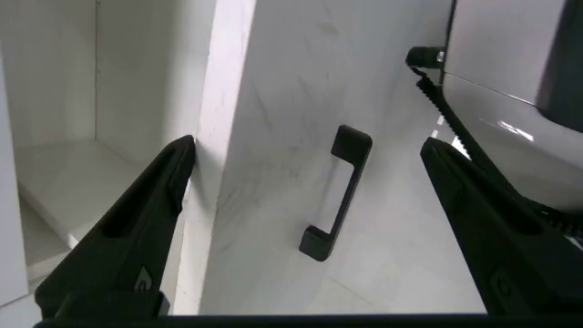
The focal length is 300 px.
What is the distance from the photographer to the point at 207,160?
11.9 cm

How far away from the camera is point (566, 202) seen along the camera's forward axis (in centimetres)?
30.6

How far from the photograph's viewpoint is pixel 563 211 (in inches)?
12.23
